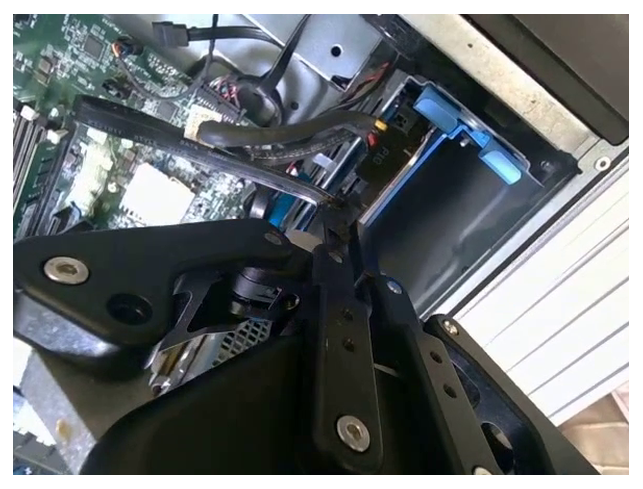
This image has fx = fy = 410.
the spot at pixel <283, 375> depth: 0.078 meters.
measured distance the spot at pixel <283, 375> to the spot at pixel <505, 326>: 0.343 meters.
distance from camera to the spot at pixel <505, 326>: 0.369 meters.
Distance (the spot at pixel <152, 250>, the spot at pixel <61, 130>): 0.274 meters.
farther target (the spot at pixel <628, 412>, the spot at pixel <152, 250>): The spot at pixel <628, 412>.
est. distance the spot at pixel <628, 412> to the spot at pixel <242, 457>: 0.674 meters.
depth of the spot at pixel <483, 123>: 0.149 meters.
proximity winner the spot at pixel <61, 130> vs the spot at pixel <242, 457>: The spot at pixel <242, 457>.
